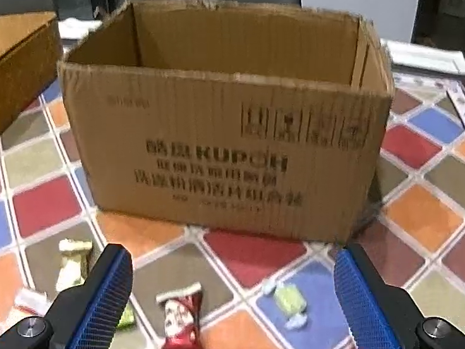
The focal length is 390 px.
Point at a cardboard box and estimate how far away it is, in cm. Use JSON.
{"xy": [225, 116], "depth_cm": 24.8}
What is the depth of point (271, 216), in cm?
30.1
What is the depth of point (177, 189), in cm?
30.3
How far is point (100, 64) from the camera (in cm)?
31.8
